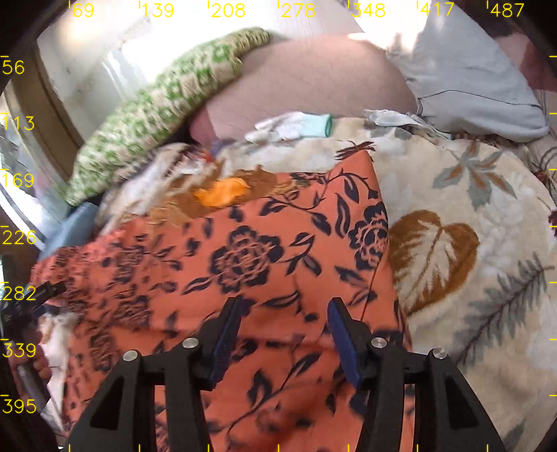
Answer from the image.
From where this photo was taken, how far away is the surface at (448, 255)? Around 16.6 cm.
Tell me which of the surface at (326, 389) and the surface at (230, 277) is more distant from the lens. The surface at (230, 277).
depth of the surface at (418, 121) Around 26.8 cm.
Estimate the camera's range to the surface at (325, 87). Around 32.9 cm.
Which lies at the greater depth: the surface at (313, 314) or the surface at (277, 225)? The surface at (277, 225).
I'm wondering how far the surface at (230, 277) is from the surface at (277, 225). Around 7.0 cm.
